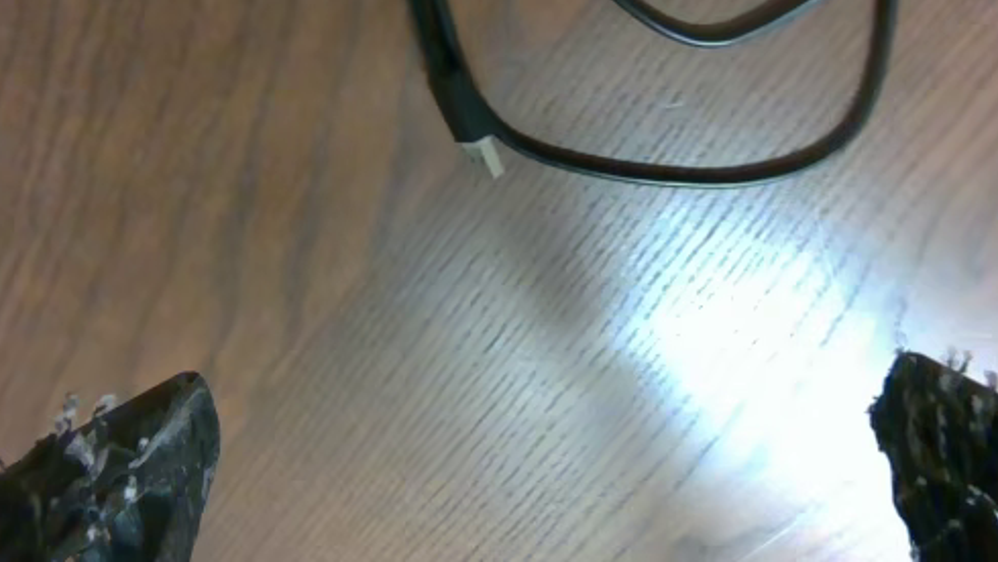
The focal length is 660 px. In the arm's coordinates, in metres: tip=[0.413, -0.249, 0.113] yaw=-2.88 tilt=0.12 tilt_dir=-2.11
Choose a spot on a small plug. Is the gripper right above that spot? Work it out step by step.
Small plug: pixel (469, 110)
Spot straight below the gripper: (498, 173)
Offset right in the image ≈ -0.009 m
Offset up in the image ≈ 0.021 m
Image right, in the arm's axes = (cos(yaw), sin(yaw)) = (cos(-2.88), sin(-2.88)) = (-0.966, -0.259)
Image up, in the arm's axes = (-sin(yaw), cos(yaw)) = (0.259, -0.966)
Move = offset right × image right + offset up × image up = -0.009 × (-0.966, -0.259) + 0.021 × (0.259, -0.966) = (0.014, -0.018) m
New position = tip + move = (0.413, -0.249) + (0.014, -0.018) = (0.427, -0.267) m
Length of the move = √(0.014² + (-0.018)²) = 0.023 m
Lined up (within 0.02 m)? 0.023 ≥ 0.02, so no
